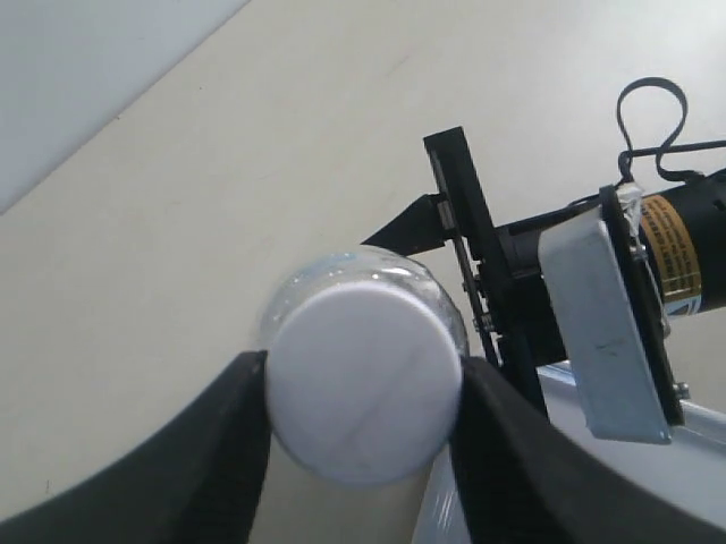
fingertip distance (the label): 6.5 inches
